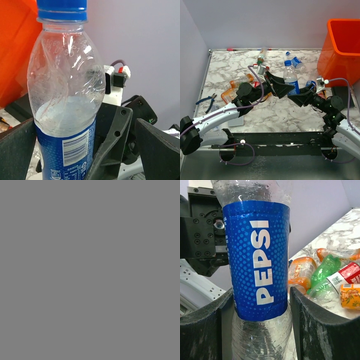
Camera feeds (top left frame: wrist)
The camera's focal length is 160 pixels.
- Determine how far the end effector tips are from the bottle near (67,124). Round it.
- About 4 cm.
